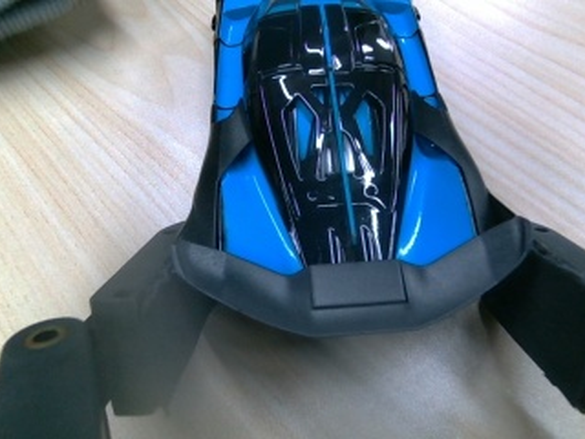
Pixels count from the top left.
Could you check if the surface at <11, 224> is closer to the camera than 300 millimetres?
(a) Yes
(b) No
(a) Yes
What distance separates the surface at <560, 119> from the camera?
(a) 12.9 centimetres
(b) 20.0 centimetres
(a) 12.9 centimetres
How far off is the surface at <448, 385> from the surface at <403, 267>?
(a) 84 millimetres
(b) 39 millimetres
(b) 39 millimetres
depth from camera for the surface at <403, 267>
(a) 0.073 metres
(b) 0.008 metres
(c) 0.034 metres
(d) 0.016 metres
(a) 0.073 metres
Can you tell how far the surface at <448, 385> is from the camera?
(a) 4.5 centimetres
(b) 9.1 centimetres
(b) 9.1 centimetres
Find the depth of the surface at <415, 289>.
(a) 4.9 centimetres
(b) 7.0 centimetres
(b) 7.0 centimetres
